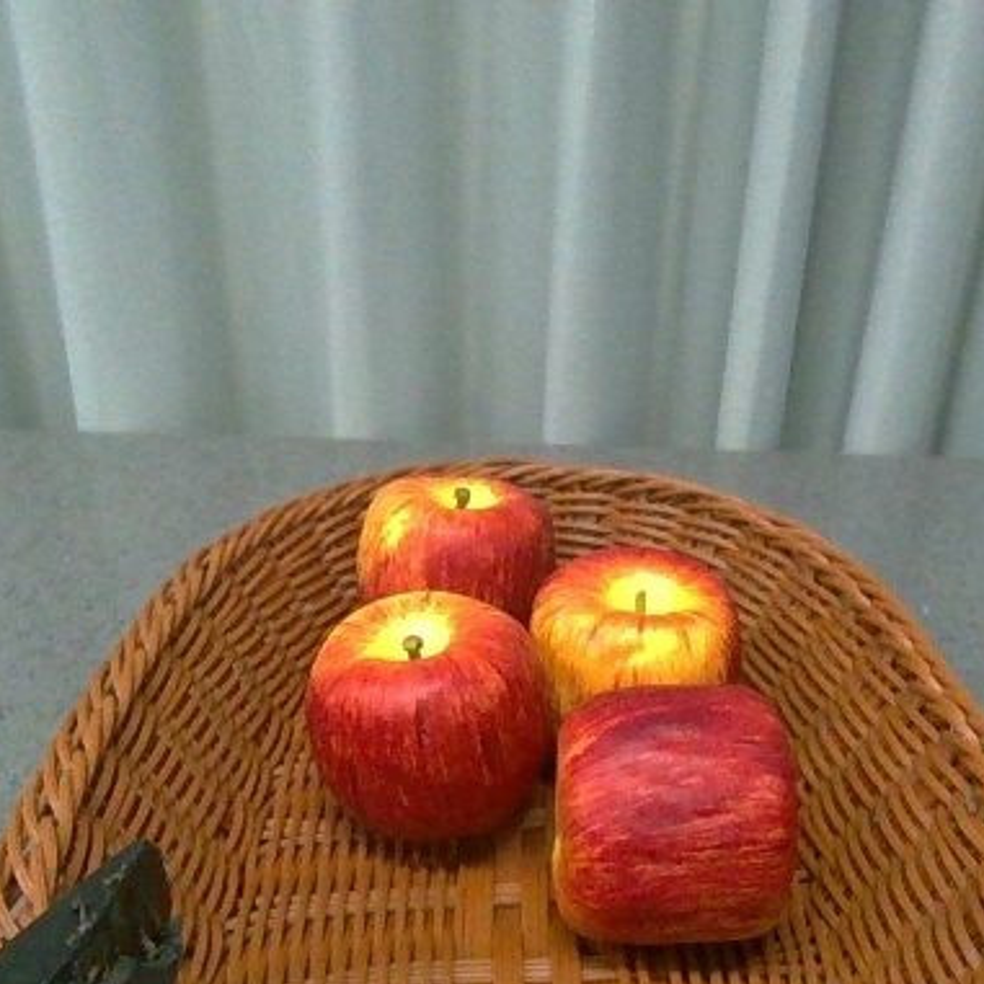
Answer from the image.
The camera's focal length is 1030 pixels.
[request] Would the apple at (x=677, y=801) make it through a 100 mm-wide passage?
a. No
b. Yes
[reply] b
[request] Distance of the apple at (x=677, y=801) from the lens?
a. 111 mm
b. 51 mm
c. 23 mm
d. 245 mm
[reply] d
